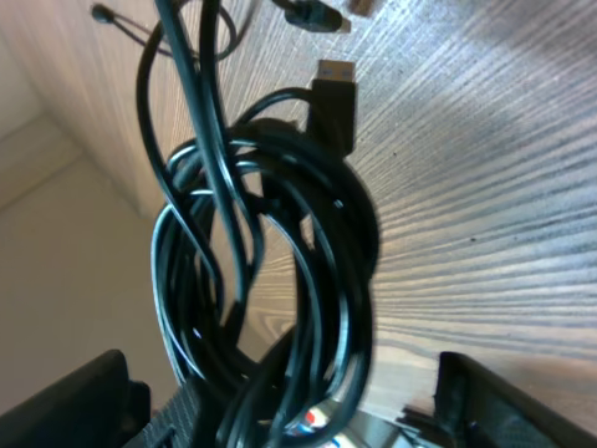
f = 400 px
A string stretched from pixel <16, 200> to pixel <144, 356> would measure 380 mm.
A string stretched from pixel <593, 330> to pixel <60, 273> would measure 798 mm.
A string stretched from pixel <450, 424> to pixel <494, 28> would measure 115 mm.
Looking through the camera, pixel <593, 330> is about 185 mm away.
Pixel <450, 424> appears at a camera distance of 90 mm.
